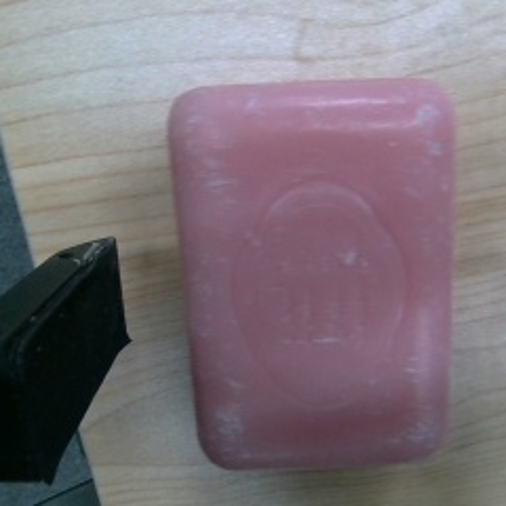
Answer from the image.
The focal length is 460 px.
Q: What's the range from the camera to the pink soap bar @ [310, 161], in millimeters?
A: 78 millimeters.
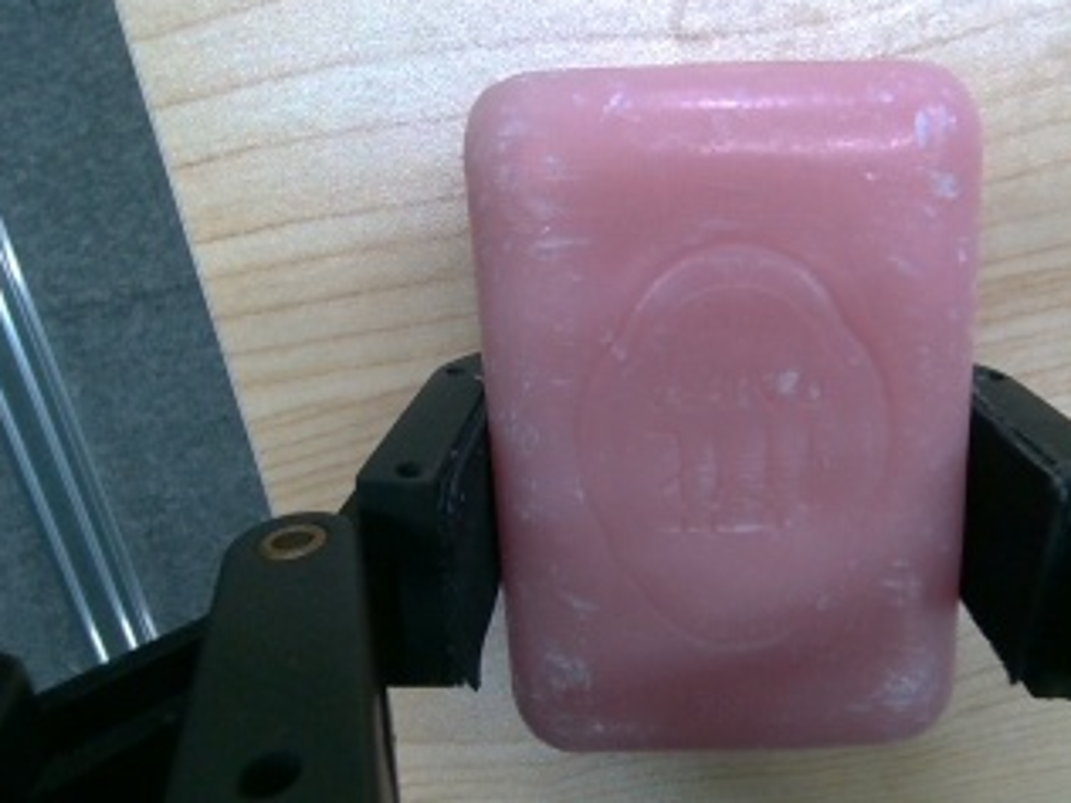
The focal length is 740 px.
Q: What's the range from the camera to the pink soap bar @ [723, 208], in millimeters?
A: 63 millimeters.
